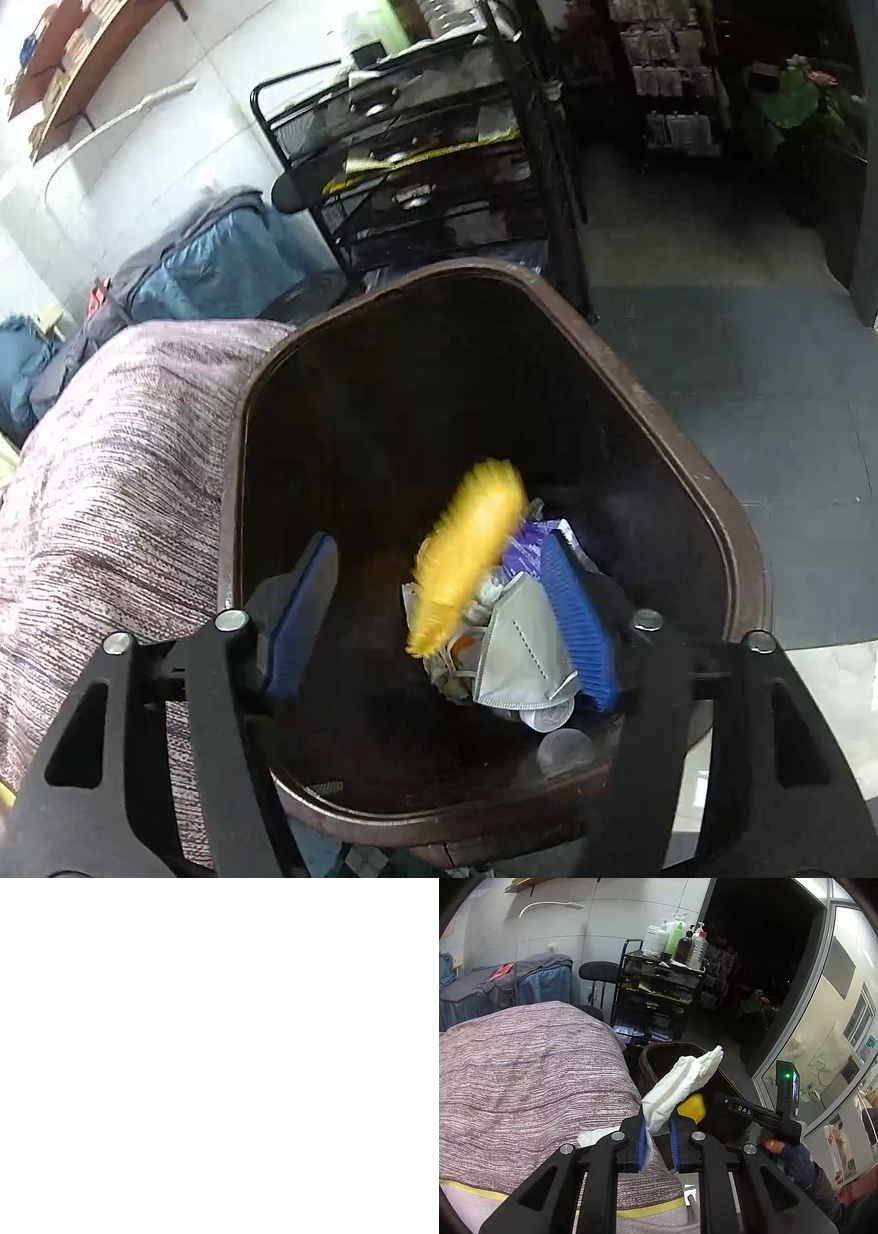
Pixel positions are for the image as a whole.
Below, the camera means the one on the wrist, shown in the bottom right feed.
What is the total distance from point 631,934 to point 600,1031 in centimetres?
95.1

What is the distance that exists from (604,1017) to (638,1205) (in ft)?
3.674

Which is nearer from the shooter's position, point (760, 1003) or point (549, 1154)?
point (549, 1154)

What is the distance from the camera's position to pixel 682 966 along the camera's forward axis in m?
0.586

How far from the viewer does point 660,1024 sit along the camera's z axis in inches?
30.45

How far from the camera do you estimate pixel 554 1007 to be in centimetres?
33.3

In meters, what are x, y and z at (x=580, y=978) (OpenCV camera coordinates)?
(-0.603, -0.630, 1.071)

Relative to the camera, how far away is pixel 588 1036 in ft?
0.975

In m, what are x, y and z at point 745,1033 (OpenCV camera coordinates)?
(1.130, -0.376, 2.003)

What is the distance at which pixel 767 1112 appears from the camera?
0.189 meters

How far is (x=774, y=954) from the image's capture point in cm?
202.8

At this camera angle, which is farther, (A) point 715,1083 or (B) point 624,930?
(B) point 624,930

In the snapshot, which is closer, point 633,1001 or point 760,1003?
point 633,1001

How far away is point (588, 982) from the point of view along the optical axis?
109.2 cm

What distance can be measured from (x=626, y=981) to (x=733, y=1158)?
0.721 metres

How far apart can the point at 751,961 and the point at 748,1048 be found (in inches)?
66.83

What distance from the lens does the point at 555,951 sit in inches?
35.78
